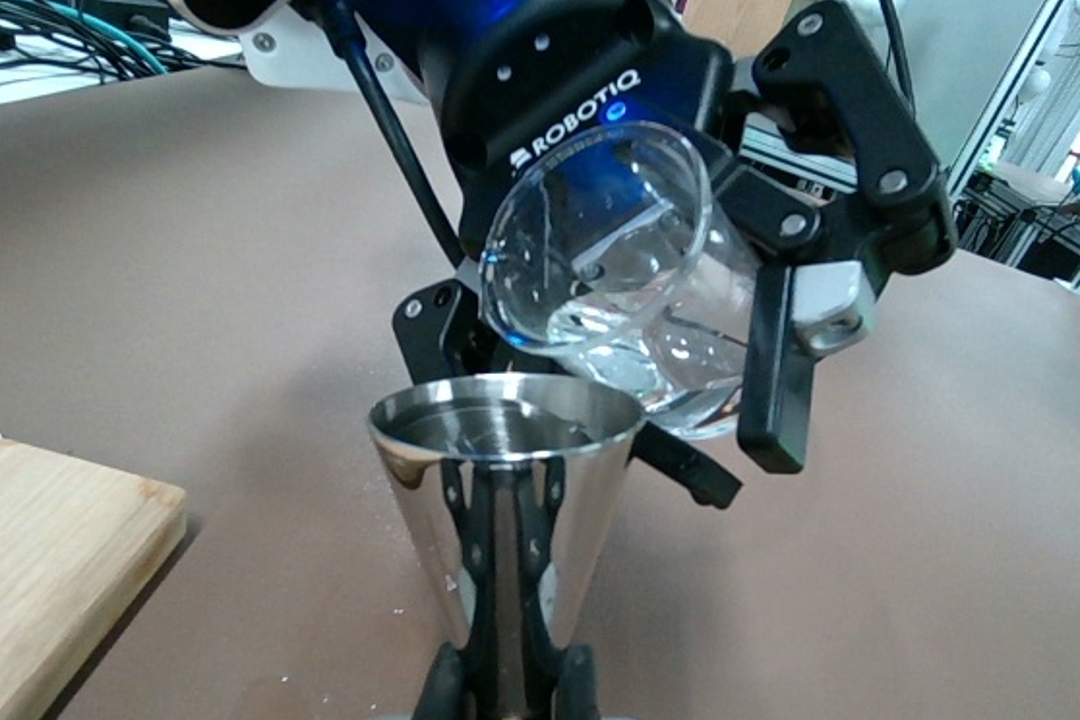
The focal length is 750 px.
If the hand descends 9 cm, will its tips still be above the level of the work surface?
no
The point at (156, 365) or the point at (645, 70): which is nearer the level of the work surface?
point at (156, 365)
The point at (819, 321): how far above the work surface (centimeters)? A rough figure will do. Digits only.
14
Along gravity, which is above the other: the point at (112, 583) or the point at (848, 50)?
point at (848, 50)
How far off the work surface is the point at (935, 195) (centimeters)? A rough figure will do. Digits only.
17
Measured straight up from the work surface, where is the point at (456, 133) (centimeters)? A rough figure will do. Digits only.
15
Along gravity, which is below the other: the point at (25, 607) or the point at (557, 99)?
point at (25, 607)
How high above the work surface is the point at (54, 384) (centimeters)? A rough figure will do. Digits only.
0
